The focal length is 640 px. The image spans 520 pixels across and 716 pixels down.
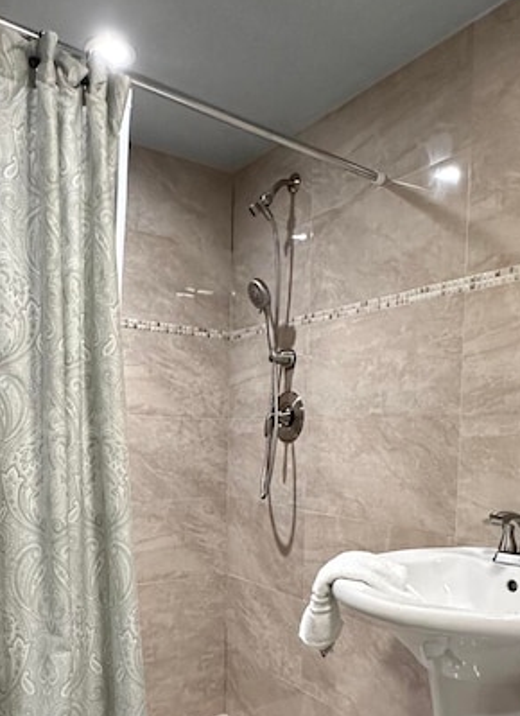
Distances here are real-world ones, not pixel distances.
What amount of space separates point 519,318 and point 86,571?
1.11m

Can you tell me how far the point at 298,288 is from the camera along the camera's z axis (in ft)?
7.37

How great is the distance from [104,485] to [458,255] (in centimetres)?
105

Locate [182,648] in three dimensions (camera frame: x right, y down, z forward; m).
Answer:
(-0.30, 1.14, 2.32)

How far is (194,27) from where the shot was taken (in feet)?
5.99

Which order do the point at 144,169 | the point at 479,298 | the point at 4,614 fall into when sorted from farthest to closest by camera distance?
the point at 144,169 → the point at 479,298 → the point at 4,614

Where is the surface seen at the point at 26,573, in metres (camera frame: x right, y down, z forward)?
(-0.43, 0.41, 1.14)

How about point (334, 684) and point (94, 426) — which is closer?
point (94, 426)

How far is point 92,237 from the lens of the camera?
136cm

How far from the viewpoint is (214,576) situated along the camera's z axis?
7.97 ft

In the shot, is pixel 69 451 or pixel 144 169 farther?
pixel 144 169

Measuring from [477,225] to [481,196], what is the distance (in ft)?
0.22

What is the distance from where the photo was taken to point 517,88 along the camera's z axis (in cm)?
162

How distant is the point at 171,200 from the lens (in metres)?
2.53

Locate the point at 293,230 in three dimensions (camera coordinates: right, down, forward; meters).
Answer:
(0.12, -0.40, 2.30)

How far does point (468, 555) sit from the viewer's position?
140 centimetres

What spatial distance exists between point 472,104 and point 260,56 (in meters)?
0.59

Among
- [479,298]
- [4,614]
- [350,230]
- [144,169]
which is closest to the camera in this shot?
[4,614]

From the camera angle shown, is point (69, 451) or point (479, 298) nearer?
point (69, 451)

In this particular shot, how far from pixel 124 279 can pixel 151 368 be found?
33 centimetres

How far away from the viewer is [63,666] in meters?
1.14

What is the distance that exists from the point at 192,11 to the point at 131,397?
1185 mm

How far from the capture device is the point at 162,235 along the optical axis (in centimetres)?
249
